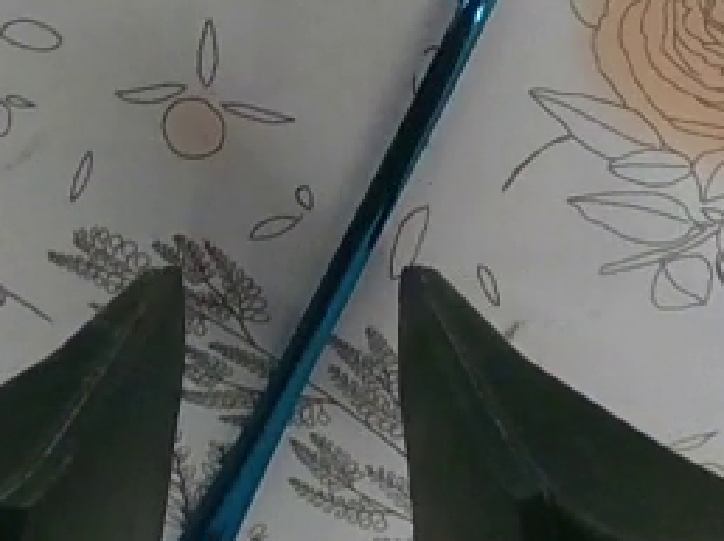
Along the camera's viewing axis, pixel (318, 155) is 6.0 inches out.
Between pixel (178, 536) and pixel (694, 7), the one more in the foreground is pixel (694, 7).
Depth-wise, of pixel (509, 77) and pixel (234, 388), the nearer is pixel (509, 77).
